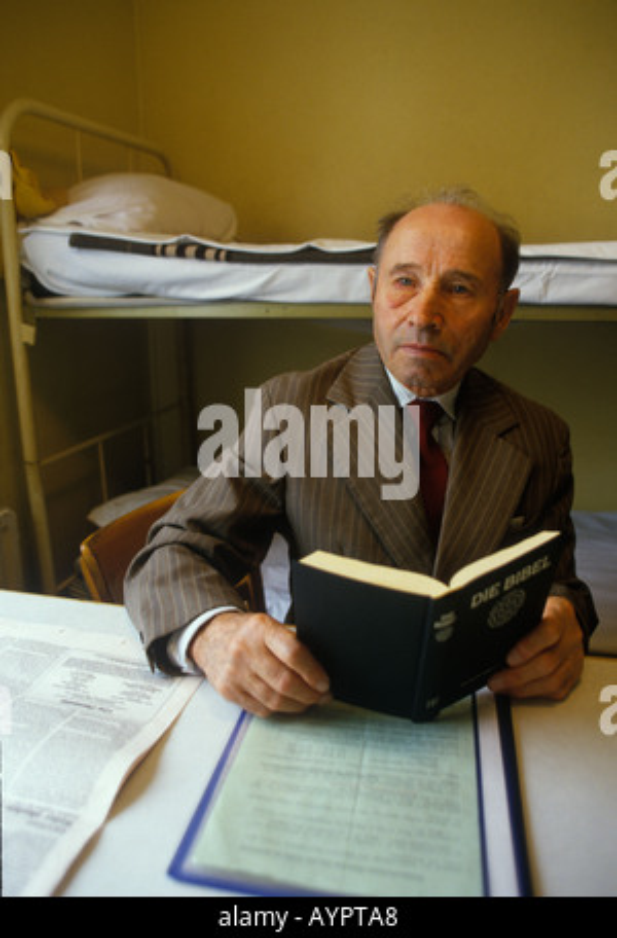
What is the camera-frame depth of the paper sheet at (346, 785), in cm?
48.3
